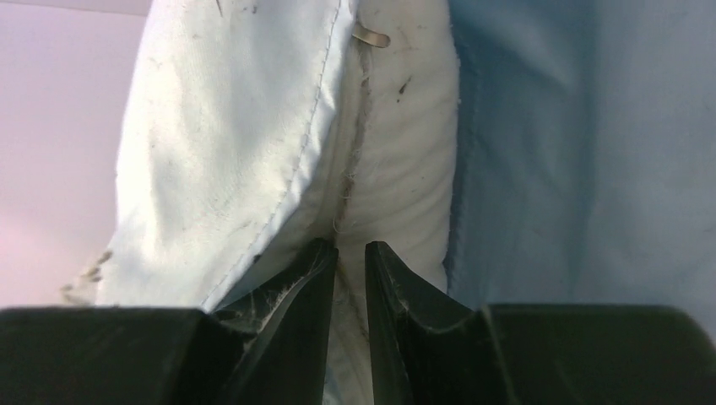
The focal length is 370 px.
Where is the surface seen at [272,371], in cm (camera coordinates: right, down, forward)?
(-1.3, 2.7, 5.8)

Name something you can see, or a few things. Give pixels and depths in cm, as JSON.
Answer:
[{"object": "plump off-white stuffed pillow", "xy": [406, 169], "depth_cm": 13.1}]

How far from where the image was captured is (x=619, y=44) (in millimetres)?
131

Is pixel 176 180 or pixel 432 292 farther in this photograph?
pixel 176 180

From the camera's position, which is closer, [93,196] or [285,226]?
[285,226]

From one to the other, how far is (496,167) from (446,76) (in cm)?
7.7

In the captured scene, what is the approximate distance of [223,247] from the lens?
0.113 meters

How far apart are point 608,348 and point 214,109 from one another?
0.120m

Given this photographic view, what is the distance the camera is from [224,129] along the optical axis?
11.8 centimetres

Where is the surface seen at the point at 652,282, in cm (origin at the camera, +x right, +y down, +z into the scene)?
(9.8, 2.6, 11.9)

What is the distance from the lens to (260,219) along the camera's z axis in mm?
109

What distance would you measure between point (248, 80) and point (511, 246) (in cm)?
14.6

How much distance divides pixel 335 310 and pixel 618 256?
0.340 ft

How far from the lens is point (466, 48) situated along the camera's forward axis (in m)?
0.221

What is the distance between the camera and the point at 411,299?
0.278 feet

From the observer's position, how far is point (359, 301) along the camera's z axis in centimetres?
13.4

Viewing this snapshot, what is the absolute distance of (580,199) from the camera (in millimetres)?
146
